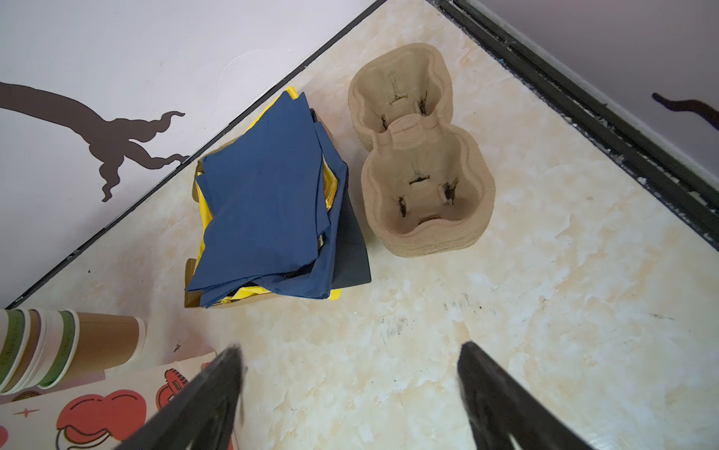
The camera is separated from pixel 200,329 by 14.4 inches.
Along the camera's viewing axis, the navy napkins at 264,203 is 12.8 inches out.
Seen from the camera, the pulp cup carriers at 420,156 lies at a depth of 9.7 inches.
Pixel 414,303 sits 10.7 inches from the camera.
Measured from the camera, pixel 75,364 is 12.8 inches away.
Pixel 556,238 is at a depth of 9.5 inches.
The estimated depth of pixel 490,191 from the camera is 7.8 inches.
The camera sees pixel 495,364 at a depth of 3.0 inches.
